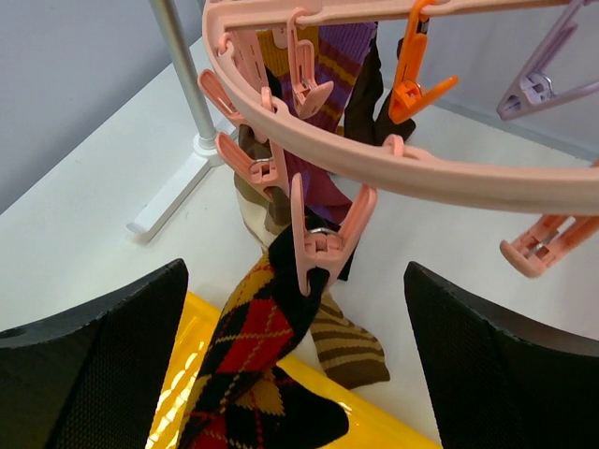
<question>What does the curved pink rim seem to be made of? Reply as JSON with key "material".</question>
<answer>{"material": "plastic"}</answer>
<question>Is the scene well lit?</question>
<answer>Yes, the scene is lit well enough to see the objects and their colours clearly.</answer>
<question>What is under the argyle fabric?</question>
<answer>A shiny yellow item lies under the argyle fabric.</answer>
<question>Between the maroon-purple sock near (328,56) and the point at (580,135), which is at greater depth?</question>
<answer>The point at (580,135).</answer>
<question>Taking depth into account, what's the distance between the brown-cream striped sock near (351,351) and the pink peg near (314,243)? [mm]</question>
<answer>Around 287 millimeters.</answer>
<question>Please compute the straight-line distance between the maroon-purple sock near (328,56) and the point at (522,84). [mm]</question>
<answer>Around 189 millimeters.</answer>
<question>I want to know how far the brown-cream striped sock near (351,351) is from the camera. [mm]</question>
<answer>Around 399 millimeters.</answer>
